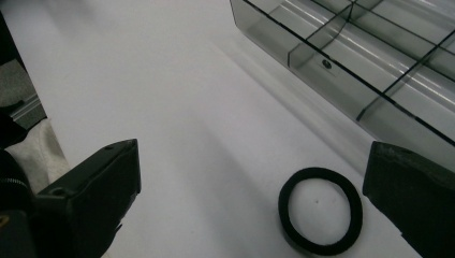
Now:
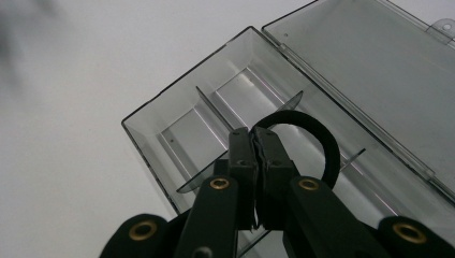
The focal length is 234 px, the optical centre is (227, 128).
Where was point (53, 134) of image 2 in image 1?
[129, 47]
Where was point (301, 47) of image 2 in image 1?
out of view
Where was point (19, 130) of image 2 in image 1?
[94, 48]
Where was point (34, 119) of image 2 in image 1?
[108, 38]
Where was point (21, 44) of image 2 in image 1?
out of view
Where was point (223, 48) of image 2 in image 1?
out of view
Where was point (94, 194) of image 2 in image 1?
[182, 89]
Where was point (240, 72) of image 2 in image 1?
out of view
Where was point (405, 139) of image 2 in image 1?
out of view
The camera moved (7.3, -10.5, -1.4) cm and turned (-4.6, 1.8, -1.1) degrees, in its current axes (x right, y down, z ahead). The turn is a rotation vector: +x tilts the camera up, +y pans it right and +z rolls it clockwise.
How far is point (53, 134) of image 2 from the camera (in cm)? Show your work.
Same point in image 1: (129, 47)
Lens distortion: small
Corrected for the turn = (129, 47) rotated by (4.6, -1.8, 1.1) degrees = (119, 22)
Parallax in y = 22 - 134 = -112 px
Pixels from centre = 22 - 128 = -106 px
Depth = (focal length * move down - pixels from centre * move ahead) / parallax = (234 * (-10.5) - (-106) * (-1.4)) / (-112) = (-2457 - 148.4) / (-112) = -2605.4 / (-112) = 23.3 cm
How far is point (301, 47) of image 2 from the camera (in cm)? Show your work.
Same point in image 1: out of view, so can't triangulate
Depth: about 21.1 cm
